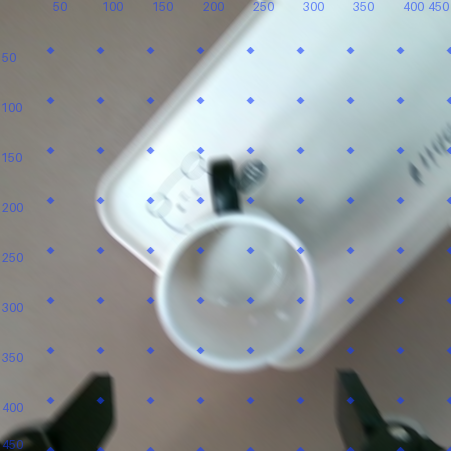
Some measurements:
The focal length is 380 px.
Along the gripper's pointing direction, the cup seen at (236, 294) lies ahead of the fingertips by 5.9 in.
